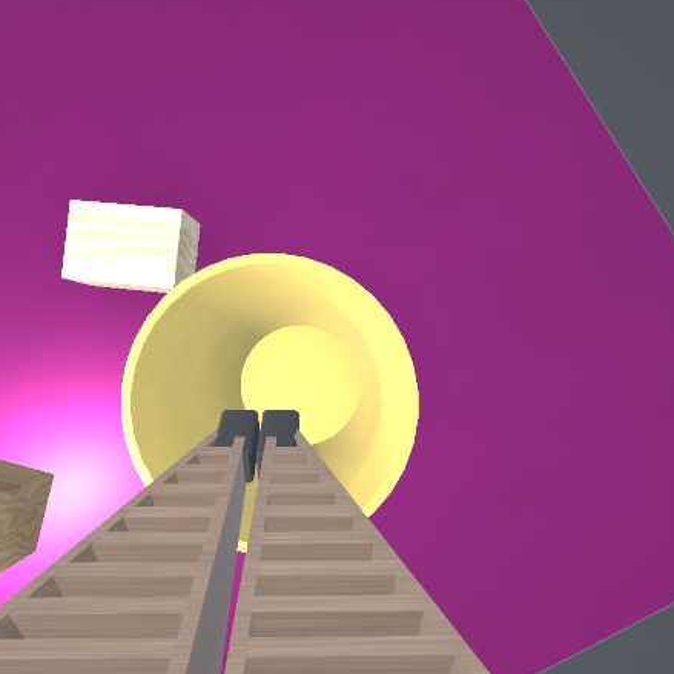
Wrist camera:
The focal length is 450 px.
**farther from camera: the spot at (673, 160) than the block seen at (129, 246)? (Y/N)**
Y

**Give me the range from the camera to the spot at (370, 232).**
Looking through the camera, the spot at (370, 232) is about 21.6 cm away.

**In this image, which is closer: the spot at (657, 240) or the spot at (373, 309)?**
Between the spot at (373, 309) and the spot at (657, 240), the nearer to the camera turns out to be the spot at (373, 309).

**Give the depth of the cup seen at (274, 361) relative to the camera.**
The range from the camera to the cup seen at (274, 361) is 21.1 cm.

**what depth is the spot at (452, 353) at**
From the lens, the spot at (452, 353) is about 21.2 cm away.

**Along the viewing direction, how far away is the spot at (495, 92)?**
The range from the camera to the spot at (495, 92) is 21.6 cm.

